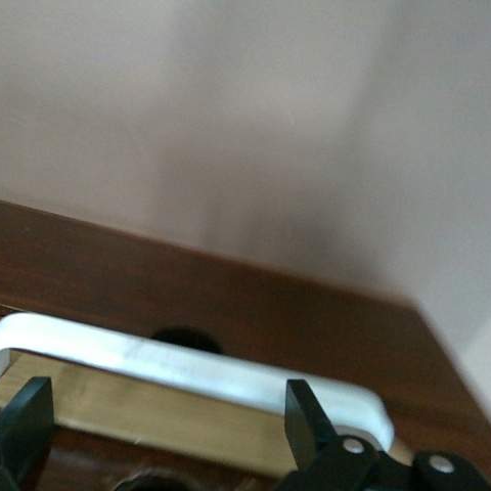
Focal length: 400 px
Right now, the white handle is 27 millimetres from the gripper tips.
